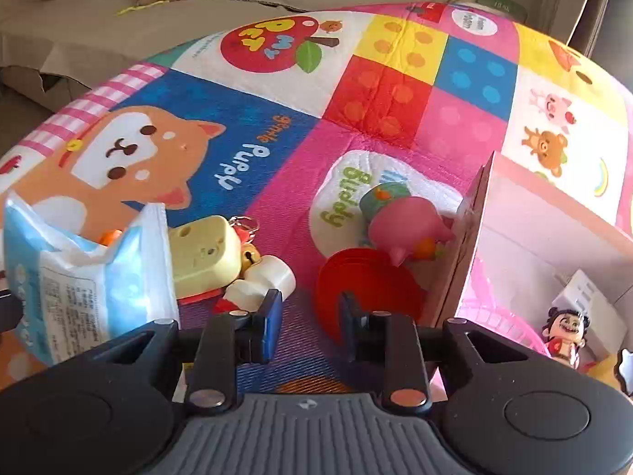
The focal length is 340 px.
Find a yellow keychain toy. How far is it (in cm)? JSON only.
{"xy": [205, 257], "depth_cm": 16.9}
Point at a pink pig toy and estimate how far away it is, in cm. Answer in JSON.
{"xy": [404, 234], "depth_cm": 20.9}
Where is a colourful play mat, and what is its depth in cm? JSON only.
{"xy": [258, 154], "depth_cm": 29.1}
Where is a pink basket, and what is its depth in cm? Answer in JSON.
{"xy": [500, 319], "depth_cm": 17.4}
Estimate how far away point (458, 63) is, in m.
0.36
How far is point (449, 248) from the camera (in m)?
0.20
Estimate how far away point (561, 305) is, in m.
0.18
